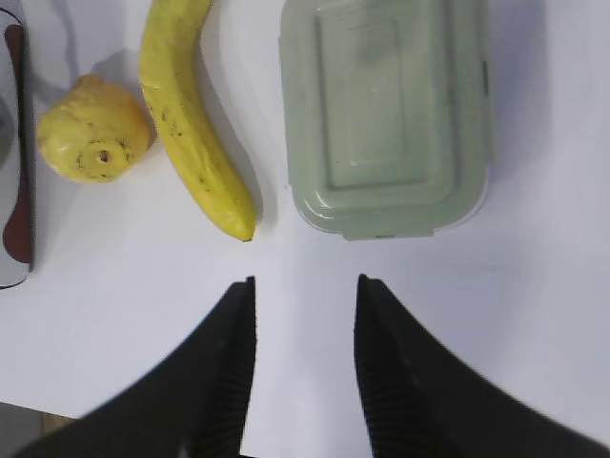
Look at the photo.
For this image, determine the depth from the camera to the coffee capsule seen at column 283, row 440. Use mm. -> Not found.
